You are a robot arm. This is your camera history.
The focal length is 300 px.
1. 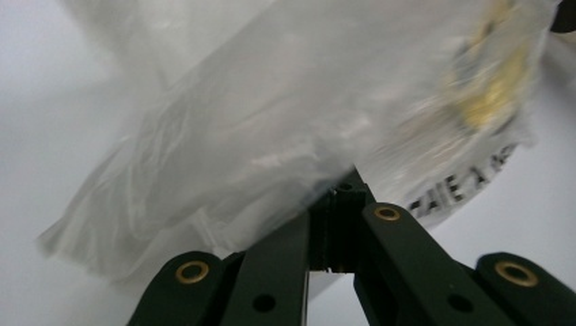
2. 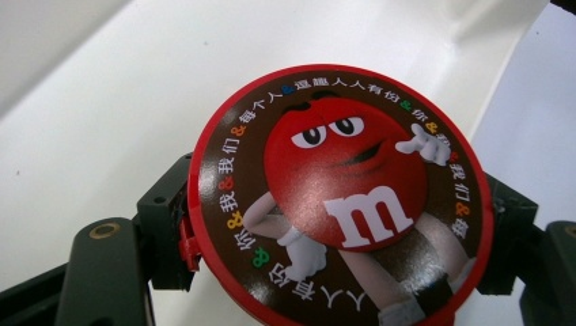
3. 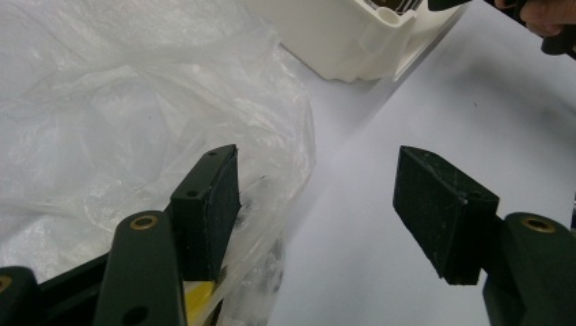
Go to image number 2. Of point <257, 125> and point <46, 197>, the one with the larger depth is point <46, 197>.
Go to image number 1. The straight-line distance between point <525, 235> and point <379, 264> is 18.6 cm.
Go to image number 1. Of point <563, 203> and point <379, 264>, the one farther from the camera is point <563, 203>.
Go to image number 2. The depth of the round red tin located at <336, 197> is 7.0 cm.
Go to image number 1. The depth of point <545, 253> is 18.7 cm.
